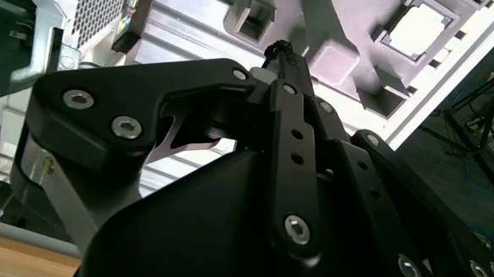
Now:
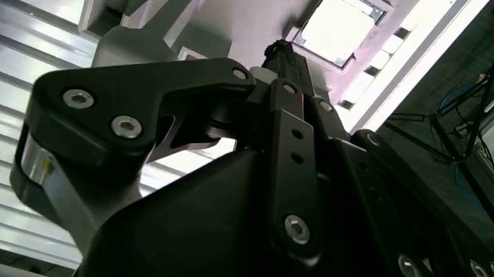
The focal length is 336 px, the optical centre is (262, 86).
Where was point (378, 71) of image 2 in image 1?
[439, 63]
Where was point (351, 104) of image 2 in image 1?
[415, 90]
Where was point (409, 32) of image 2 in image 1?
[465, 34]
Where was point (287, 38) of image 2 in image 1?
[377, 38]
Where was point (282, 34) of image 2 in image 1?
[372, 35]
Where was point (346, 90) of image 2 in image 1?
[415, 78]
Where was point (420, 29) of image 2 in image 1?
[474, 32]
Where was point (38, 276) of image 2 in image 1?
hidden
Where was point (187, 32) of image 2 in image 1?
[302, 33]
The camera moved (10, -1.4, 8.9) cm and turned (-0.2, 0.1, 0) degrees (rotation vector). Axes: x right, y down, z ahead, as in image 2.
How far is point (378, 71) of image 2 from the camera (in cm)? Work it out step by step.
Same point in image 1: (439, 63)
Lens distortion: small
Corrected for the turn = (439, 63) rotated by (0.2, -0.1, 0) degrees = (438, 62)
Shift in x = 438 - 378 = 60 px
Pixels from centre = 438 - 262 = 176 px
Depth = (focal length · move right - pixels from centre · move ahead) / shift = (336 · 10 - 176 · 8.9) / 60 = (3360 - 1566.4) / 60 = 1793.6 / 60 = 29.9 cm
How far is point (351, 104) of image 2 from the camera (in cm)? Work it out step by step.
Same point in image 1: (415, 90)
Lens distortion: small
Corrected for the turn = (415, 90) rotated by (0.2, -0.1, 0) degrees = (414, 89)
Shift in x = 414 - 351 = 63 px
Pixels from centre = 414 - 262 = 152 px
Depth = (focal length · move right - pixels from centre · move ahead) / shift = (336 · 10 - 152 · 8.9) / 63 = (3360 - 1352.8) / 63 = 2007.2 / 63 = 31.9 cm
